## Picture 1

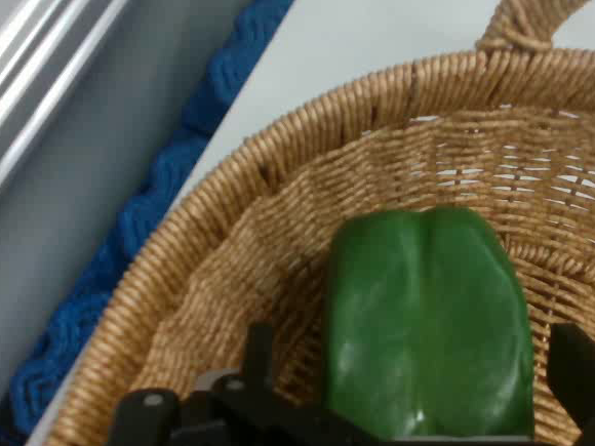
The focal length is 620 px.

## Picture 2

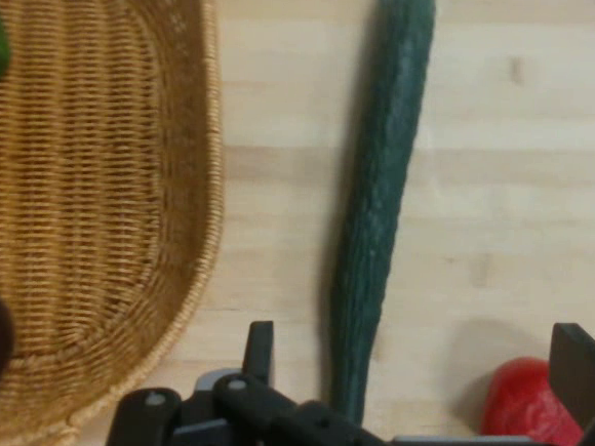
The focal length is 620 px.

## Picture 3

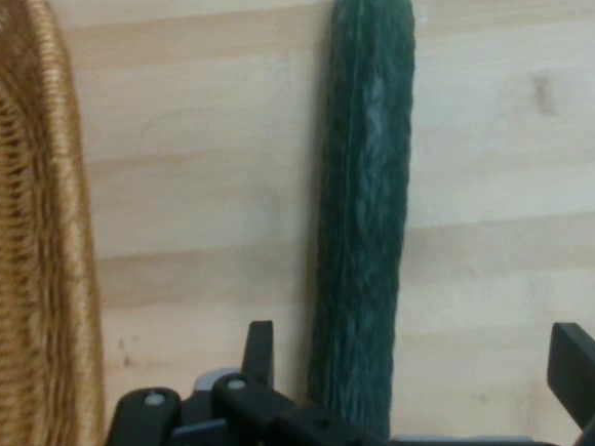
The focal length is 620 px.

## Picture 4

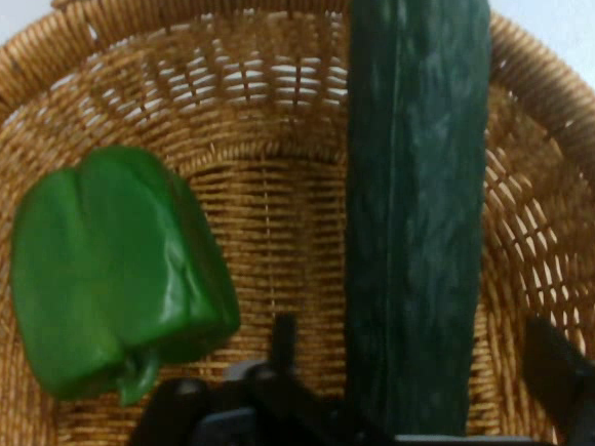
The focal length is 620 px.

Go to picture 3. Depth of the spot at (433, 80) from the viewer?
305 millimeters
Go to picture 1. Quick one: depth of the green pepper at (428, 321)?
175 millimeters
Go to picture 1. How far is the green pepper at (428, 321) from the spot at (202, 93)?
420 millimeters
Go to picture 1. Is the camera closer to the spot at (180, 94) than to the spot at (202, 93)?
no
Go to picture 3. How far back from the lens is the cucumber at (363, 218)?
259 millimeters
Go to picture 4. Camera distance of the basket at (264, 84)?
258 millimeters
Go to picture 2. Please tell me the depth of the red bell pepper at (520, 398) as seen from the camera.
357 millimeters
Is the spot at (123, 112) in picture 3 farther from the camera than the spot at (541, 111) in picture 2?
no
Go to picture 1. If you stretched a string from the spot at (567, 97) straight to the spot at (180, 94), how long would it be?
516 millimeters
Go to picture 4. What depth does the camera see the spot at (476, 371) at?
237 millimeters
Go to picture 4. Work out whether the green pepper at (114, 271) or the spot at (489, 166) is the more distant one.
the spot at (489, 166)
